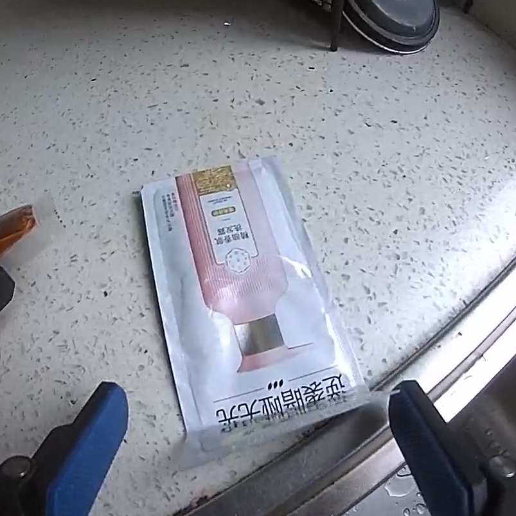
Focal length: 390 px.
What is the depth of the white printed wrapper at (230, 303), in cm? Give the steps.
Actual size ≈ 6.5 cm
Edge pixels: (163, 326), (320, 273)
Size in pixels = √((320 − 163)² + (326 − 273)²) = 166 px
Depth = focal length × actual size ÷ size in pixels = 390 × 6.5 ÷ 166 = 15.3 cm
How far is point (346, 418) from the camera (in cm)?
13.0
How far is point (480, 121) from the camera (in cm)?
19.1
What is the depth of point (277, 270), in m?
0.155
